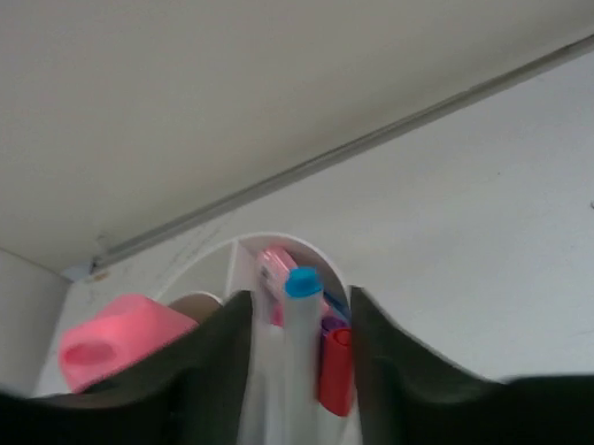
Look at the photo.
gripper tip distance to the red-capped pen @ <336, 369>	2.8 cm
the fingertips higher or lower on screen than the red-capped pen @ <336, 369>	higher
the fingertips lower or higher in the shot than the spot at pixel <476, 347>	higher
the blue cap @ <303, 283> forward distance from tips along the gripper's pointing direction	0.5 cm
